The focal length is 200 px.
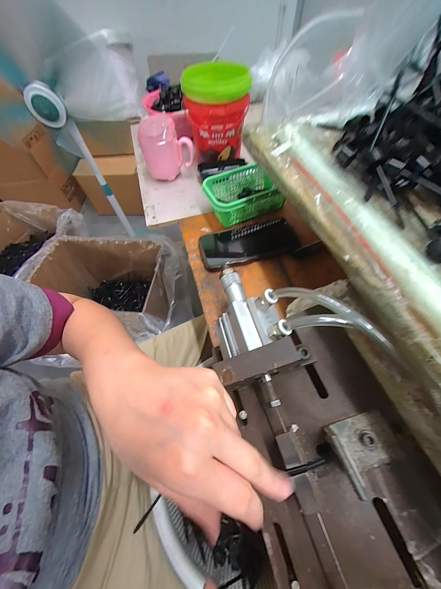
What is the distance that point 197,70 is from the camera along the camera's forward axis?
40.6 centimetres

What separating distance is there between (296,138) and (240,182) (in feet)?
0.567

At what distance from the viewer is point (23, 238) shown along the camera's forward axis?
1.062 m

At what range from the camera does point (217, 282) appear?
329 mm

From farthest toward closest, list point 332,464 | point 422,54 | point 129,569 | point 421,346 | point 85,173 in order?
point 85,173 > point 129,569 > point 422,54 > point 332,464 > point 421,346

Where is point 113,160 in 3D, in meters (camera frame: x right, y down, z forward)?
(-0.696, -0.869, 1.322)

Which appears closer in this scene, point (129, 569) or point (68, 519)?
point (68, 519)

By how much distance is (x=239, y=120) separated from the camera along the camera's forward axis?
1.344ft

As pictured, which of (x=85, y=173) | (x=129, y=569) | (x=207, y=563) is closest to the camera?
(x=129, y=569)

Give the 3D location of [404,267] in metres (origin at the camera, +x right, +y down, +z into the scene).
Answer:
(0.126, -0.018, 0.139)

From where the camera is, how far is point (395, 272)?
0.469 feet

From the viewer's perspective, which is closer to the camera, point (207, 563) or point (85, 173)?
point (207, 563)

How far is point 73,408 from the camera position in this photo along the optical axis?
0.315 meters

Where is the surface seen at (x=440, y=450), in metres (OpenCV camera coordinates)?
(0.182, 0.129, 0.168)

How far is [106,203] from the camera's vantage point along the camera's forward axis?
1.448 metres

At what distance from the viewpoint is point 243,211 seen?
367 mm

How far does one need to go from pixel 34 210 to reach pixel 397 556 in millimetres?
1368

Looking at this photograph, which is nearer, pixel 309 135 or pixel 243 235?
pixel 309 135

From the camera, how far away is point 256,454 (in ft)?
0.430

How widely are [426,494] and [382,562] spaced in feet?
0.189

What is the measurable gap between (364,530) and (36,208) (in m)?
1.334

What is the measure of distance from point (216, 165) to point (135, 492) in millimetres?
642
